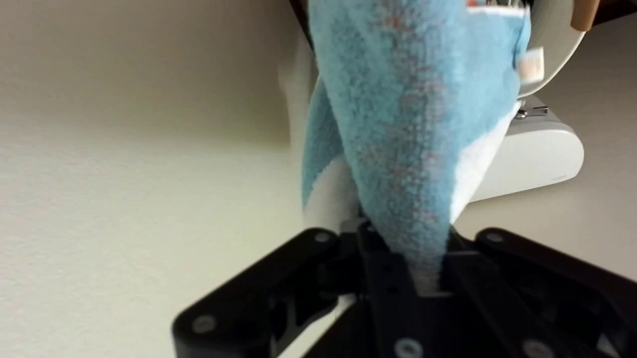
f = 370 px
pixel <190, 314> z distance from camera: 87 millimetres
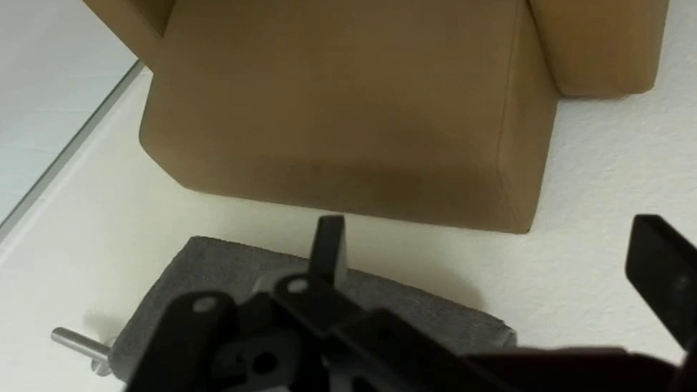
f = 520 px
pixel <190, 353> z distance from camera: 96 millimetres
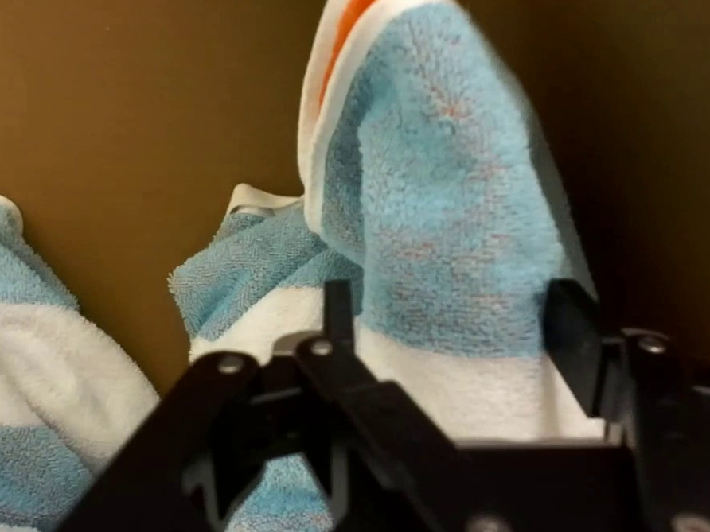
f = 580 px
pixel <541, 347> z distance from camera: 162 millimetres
